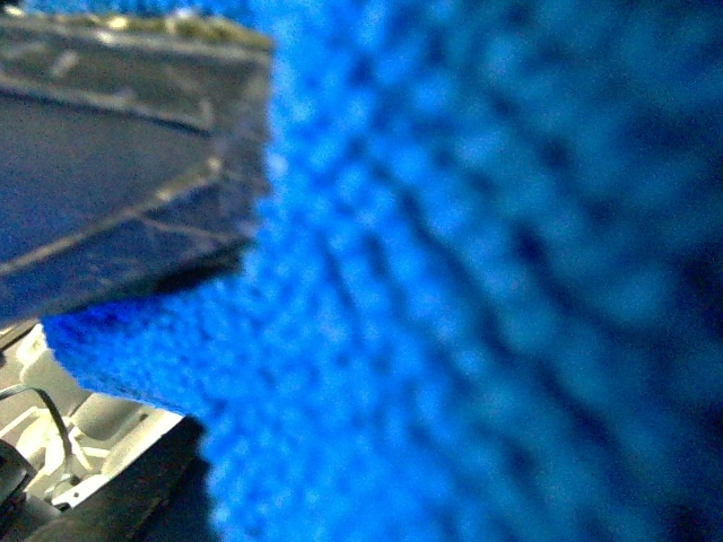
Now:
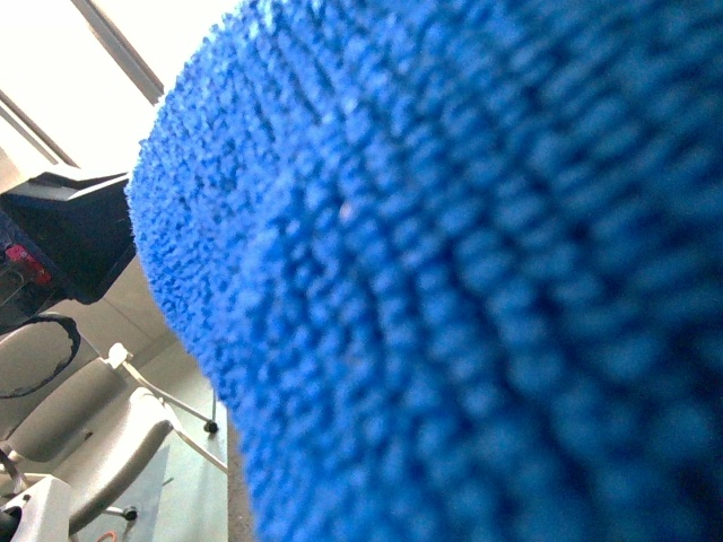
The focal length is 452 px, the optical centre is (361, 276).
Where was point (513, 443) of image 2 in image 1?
moved
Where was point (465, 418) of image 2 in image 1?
on the gripper
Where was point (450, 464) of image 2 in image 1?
on the gripper
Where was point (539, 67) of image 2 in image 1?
out of view
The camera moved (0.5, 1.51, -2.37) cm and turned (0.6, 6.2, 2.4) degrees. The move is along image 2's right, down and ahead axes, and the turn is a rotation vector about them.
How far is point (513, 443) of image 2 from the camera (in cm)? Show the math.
In image 1: it moved, so can't triangulate
Estimated depth ≈ 5.4 cm
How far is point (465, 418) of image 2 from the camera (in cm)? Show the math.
In image 1: it moves with the camera, so can't triangulate
Estimated depth ≈ 5.6 cm
